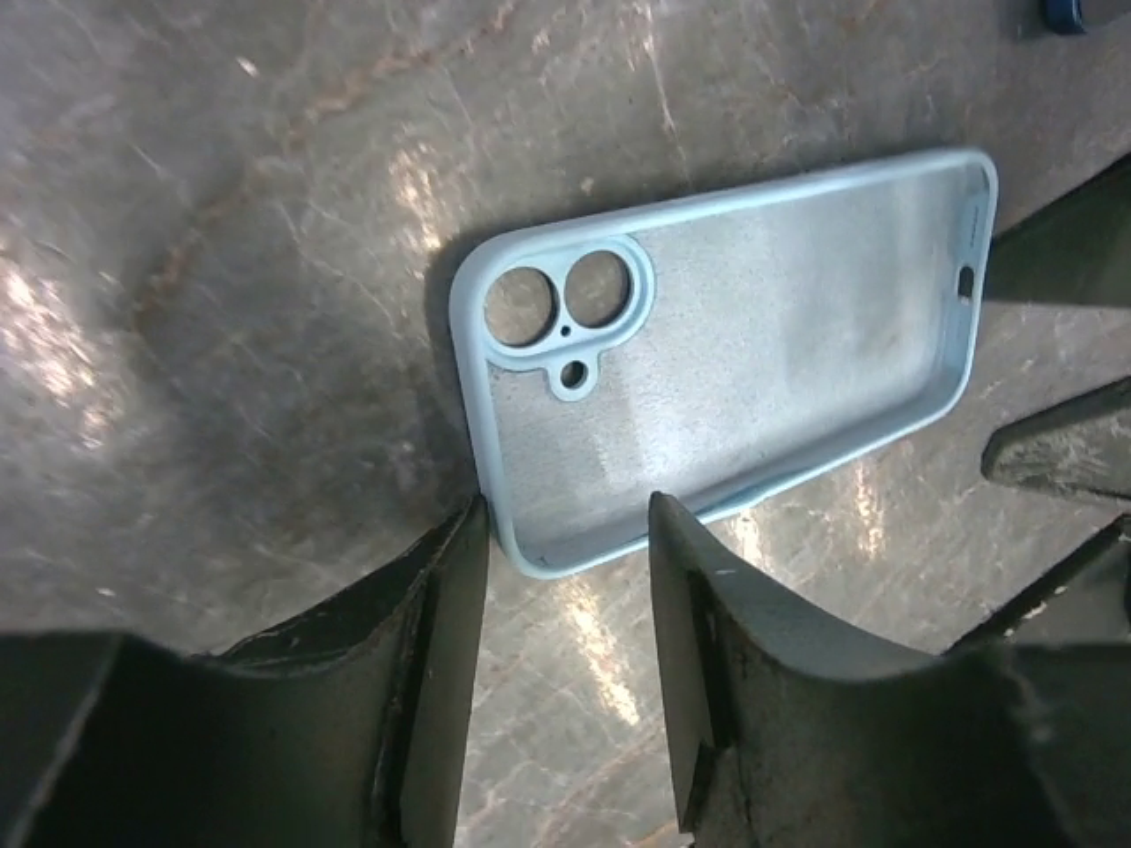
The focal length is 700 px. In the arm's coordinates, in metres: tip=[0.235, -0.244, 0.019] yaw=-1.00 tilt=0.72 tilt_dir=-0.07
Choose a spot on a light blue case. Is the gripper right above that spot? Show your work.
Light blue case: pixel (796, 327)
Where the gripper would land: (548, 497)
Error right in the image ≈ 0.070 m
Error up in the image ≈ 0.033 m
Image right, in the arm's axes = (cos(yaw), sin(yaw)) = (cos(-1.00), sin(-1.00)) = (0.540, -0.841)
Image up, in the arm's axes = (-sin(yaw), cos(yaw)) = (0.841, 0.540)
Move = error right × image right + error up × image up = 0.070 × (0.540, -0.841) + 0.033 × (0.841, 0.540) = (0.066, -0.041) m
New position = tip + move = (0.235, -0.244) + (0.066, -0.041) = (0.301, -0.285) m
Distance to move = √(0.066² + (-0.041)²) = 0.078 m
Lined up (within 0.02 m)? 0.078 ≥ 0.02, so no
